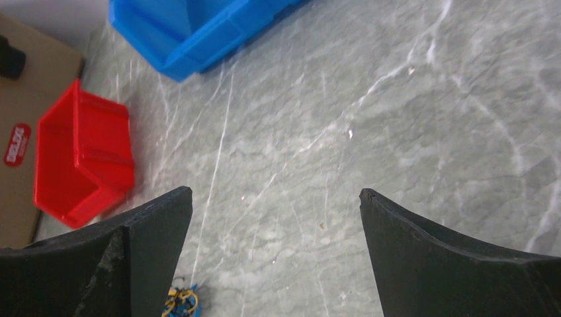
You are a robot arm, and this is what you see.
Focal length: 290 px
Imagine arms parked at each side of the frame. Which arm, left or right, would need to stretch less to reach the red bin at column 85, row 168? -> Left.
Suppose the arm on whichever side of the frame is closer handles the blue bin at column 168, row 24. Is that the left-side arm? -> Yes.
